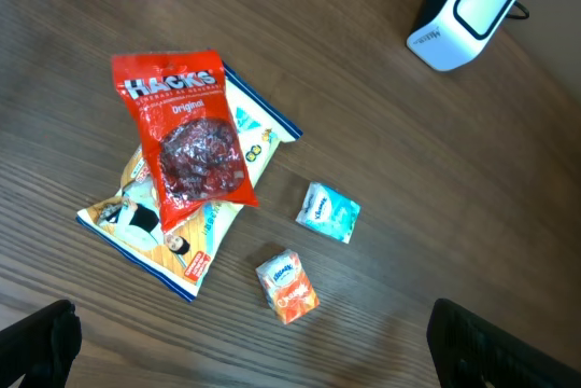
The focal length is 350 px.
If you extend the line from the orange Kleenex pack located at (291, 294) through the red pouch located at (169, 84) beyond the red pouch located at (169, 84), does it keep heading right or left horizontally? left
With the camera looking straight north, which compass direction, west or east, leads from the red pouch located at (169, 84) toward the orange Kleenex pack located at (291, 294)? east
